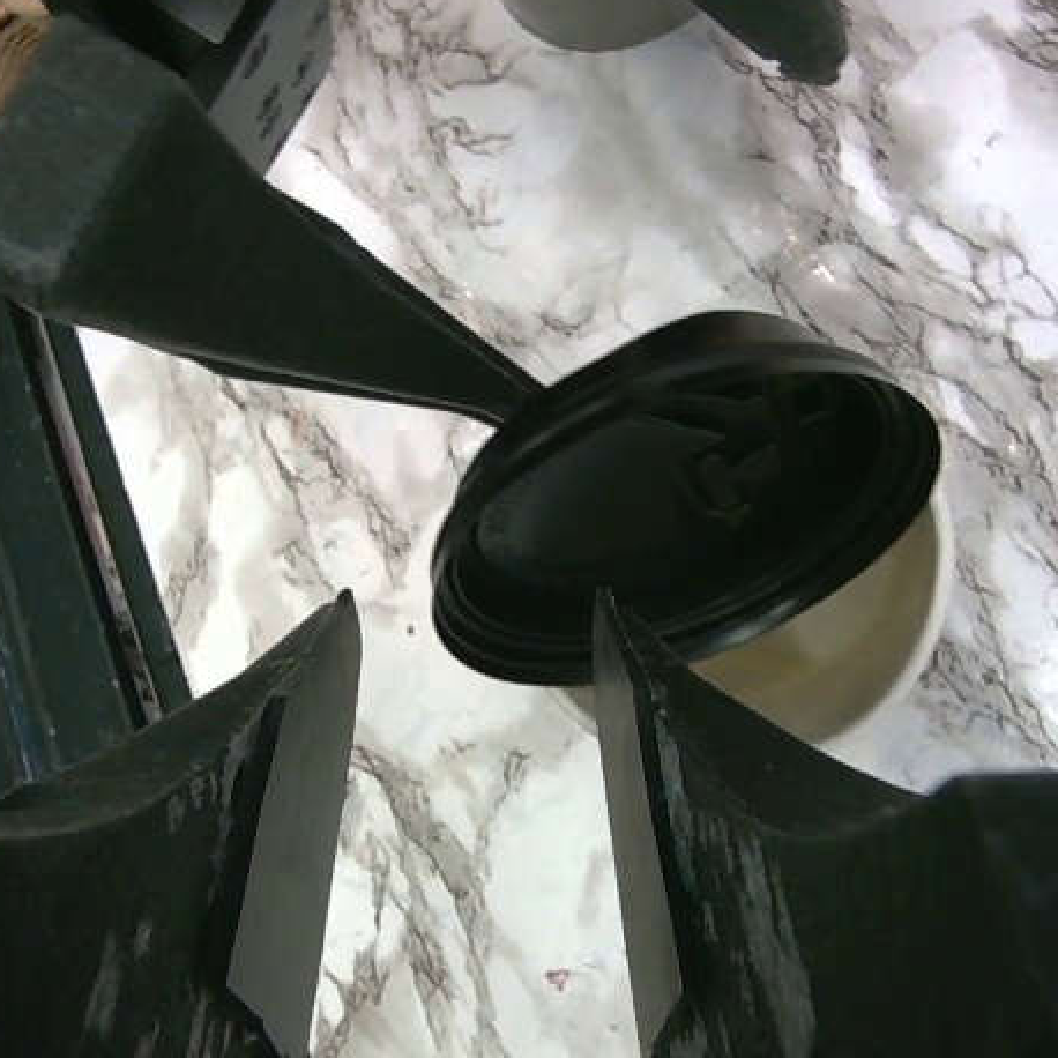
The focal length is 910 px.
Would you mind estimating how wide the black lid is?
88 mm
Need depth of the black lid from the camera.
161 mm
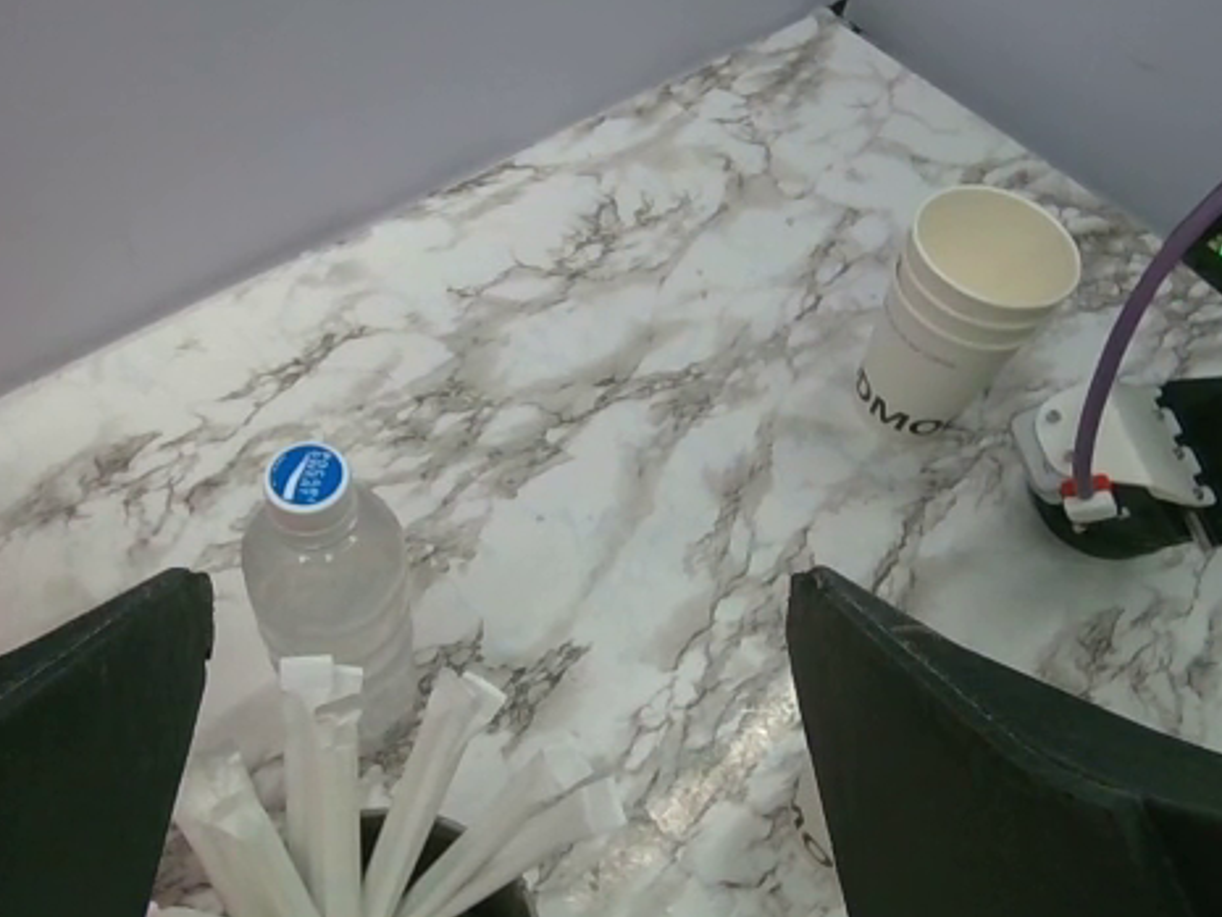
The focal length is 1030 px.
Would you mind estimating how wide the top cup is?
87 mm
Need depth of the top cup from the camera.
566 mm
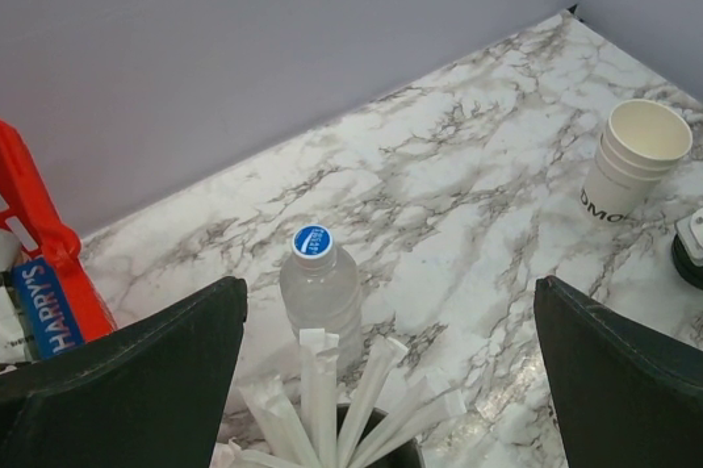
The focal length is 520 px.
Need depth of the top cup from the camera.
572 mm
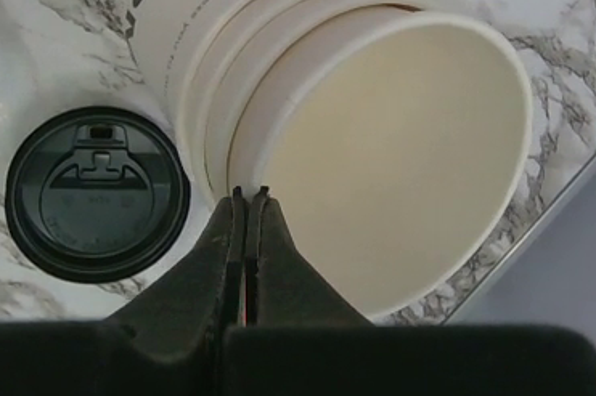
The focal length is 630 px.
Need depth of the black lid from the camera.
332 mm
